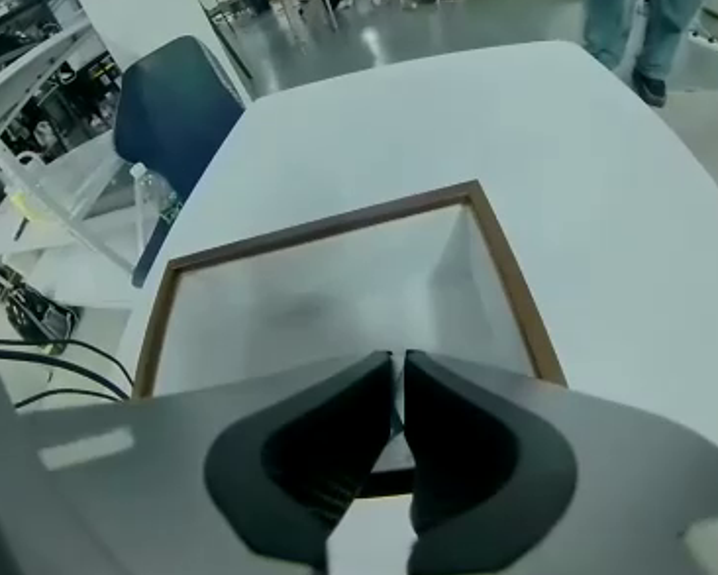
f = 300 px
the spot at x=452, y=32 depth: 131 centimeters
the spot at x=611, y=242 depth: 17 centimeters
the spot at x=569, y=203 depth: 20 centimeters
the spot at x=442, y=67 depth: 34 centimeters
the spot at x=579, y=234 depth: 18 centimeters
